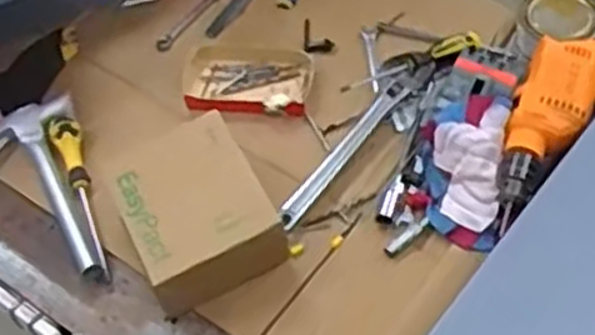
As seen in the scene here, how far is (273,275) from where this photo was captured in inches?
35.89

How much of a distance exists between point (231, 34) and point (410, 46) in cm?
24.1

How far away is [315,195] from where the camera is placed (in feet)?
3.161

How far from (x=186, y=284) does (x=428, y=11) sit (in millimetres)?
512

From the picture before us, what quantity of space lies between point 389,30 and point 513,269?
1.538 ft

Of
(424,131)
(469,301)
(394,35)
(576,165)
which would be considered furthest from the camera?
(394,35)

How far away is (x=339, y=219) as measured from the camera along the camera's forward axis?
949 mm

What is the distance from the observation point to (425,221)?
92.9 cm

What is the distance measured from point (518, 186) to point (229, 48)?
42.3 centimetres

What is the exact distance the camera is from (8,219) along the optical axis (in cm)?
98.8

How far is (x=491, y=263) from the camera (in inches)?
28.44

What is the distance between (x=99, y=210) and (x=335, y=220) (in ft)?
0.883

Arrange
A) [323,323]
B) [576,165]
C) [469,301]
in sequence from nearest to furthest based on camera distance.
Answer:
[469,301]
[576,165]
[323,323]

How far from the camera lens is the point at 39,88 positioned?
1.094m

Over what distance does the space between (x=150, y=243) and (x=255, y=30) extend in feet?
1.281

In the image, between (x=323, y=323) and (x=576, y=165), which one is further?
(x=323, y=323)

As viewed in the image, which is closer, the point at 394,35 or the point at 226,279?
the point at 226,279

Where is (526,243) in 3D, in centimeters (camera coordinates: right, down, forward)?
(19.8, 6.5, 73.1)

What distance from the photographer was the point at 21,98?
1.077m

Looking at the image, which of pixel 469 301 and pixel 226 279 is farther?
pixel 226 279

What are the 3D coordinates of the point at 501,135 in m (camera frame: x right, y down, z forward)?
(0.224, -0.035, 0.928)

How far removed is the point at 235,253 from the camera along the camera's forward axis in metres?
0.857

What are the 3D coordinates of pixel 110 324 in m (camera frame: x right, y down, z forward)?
(-0.192, 0.162, 0.893)
